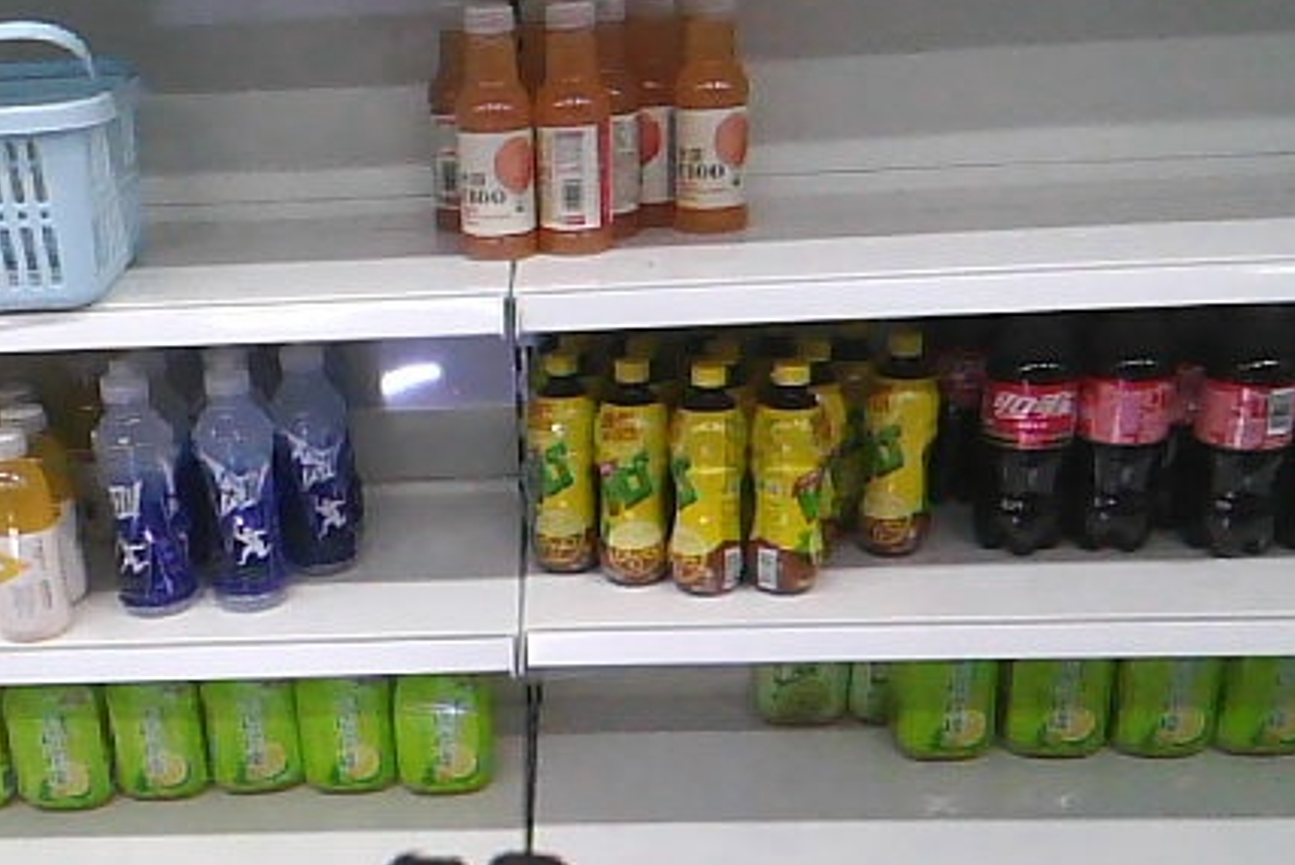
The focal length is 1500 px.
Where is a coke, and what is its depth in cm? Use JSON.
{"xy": [1029, 417], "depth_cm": 131.9}
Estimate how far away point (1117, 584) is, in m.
1.313
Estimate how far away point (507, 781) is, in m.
1.555
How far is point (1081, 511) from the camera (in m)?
1.365
